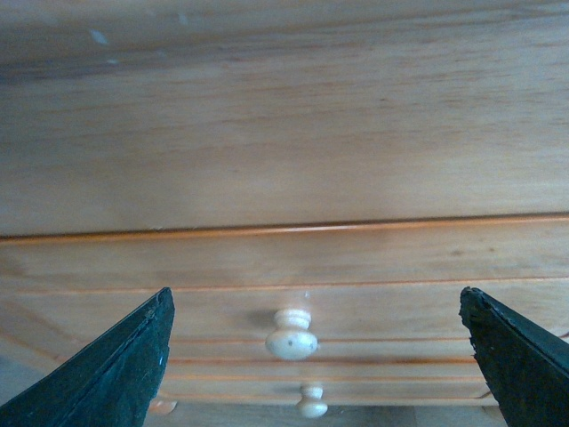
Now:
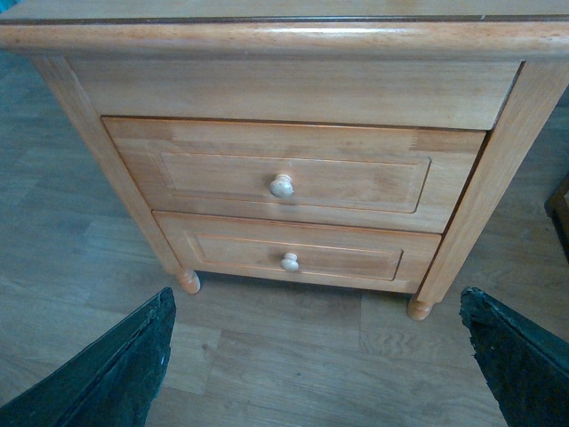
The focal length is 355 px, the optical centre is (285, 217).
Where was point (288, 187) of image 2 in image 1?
[308, 344]
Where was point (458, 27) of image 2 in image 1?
out of view
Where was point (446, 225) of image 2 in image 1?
out of view
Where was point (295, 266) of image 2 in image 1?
[322, 408]
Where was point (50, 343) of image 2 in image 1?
out of view
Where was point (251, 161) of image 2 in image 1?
[216, 295]
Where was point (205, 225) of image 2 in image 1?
hidden
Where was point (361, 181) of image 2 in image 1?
hidden
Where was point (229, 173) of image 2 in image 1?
[176, 314]
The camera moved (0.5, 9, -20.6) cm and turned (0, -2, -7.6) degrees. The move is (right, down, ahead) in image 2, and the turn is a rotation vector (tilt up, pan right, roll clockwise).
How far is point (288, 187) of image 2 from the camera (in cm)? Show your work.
Same point in image 1: (308, 344)
Lens distortion: small
Corrected for the turn = (308, 344) rotated by (0, 2, 7.6) degrees = (303, 347)
Disparity in y = 347 − 187 = 160 px
Pixels from centre = 347 − 217 = 130 px
Depth = (focal length × move down − pixels from centre × move ahead) ÷ disparity = (355 × 9 − 130 × (-20.6)) ÷ 160 = (3195 − (-2678)) ÷ 160 = 5873 ÷ 160 = 36.7 cm
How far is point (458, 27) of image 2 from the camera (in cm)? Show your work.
Same point in image 1: out of view, so can't triangulate
Depth ≈ 23.4 cm
